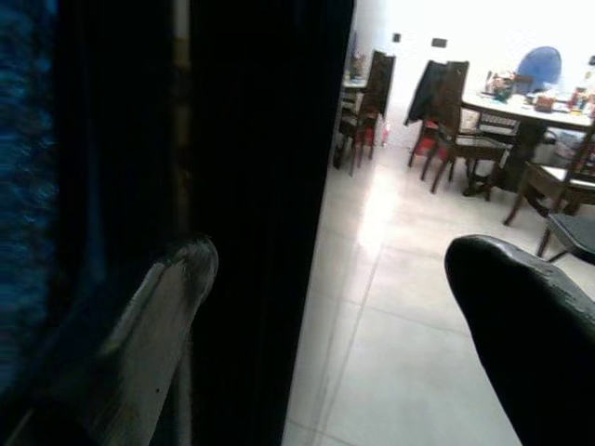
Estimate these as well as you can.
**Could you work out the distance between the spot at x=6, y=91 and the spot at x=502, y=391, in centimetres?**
16.7 centimetres

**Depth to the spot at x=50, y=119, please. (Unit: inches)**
5.1 inches

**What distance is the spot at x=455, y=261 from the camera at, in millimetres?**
102 millimetres

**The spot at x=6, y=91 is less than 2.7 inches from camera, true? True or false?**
false

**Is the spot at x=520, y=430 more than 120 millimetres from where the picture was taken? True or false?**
false

